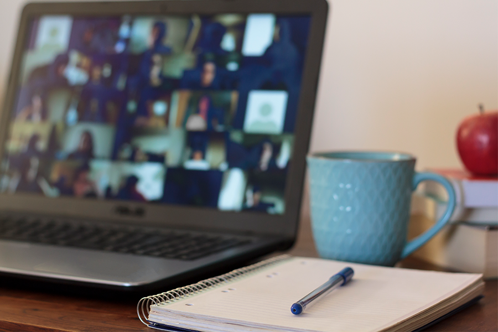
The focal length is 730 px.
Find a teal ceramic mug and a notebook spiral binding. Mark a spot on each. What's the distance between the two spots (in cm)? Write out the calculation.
Teal ceramic mug: at (367, 206), depth ≈ 60.5 cm
Notebook spiral binding: at (200, 286), depth ≈ 52.0 cm
Gap across the image ≈ 14.4 cm
Depth gap = 60.5 − 52.0 = 8.5 cm
Straight-line distance = √(gap across the image² + depth gap²) = √(14.4² + 8.5²) = 16.7 cm
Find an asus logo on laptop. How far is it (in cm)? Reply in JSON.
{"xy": [129, 211], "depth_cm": 72.7}
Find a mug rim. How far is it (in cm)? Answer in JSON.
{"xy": [393, 159], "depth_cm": 64.3}
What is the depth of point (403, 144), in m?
0.83
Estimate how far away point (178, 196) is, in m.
0.72
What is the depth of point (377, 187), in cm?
60.4
